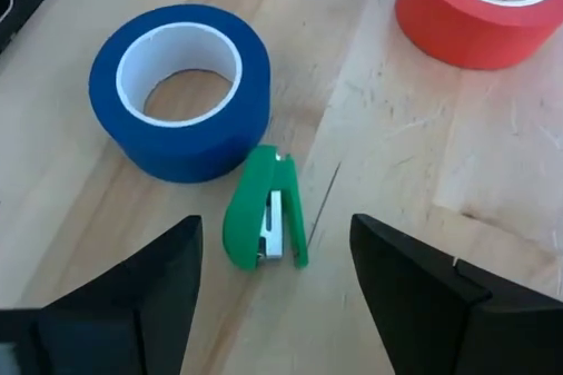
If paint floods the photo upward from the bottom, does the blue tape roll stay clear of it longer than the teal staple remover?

Yes.

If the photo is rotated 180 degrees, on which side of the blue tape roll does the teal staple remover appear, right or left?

Left.

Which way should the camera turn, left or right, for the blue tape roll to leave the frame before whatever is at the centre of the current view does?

Right.

